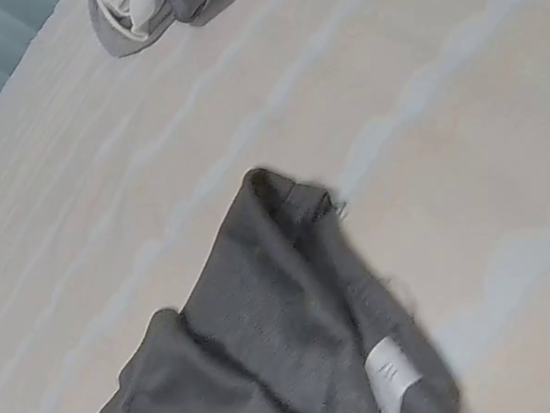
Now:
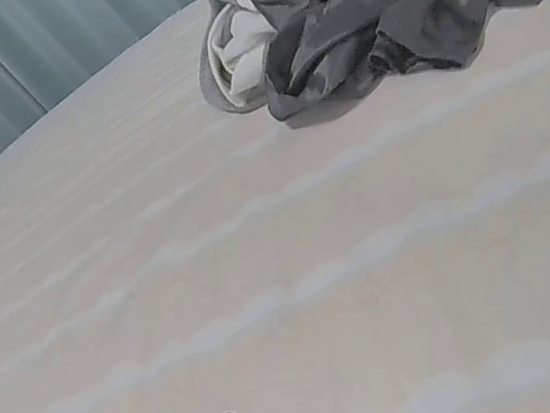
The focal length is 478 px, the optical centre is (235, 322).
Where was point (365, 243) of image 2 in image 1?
[307, 44]
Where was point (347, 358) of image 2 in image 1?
[336, 108]
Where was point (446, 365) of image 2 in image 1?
[414, 65]
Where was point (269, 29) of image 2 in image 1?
out of view
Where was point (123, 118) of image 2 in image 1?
[35, 123]
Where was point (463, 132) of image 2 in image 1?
out of view
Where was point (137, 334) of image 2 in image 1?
[142, 223]
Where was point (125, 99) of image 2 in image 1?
[29, 112]
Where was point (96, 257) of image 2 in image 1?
[70, 212]
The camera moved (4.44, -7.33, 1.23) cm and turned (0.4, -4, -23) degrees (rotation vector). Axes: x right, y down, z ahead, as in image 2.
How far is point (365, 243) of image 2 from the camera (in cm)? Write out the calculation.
In image 1: (307, 44)
Lens distortion: too large to triangulate
Depth by eye ≈ 19.6 cm
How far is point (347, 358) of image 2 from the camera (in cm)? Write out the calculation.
In image 1: (336, 108)
Lens distortion: too large to triangulate
Depth by eye ≈ 16.8 cm
